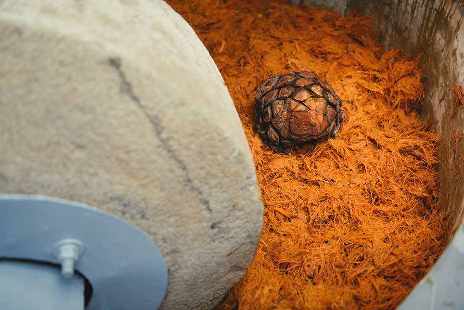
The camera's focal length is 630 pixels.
How wide is the metal bolt on plate located at column 68, row 254 where the fingers would close on it?
0.06 metres
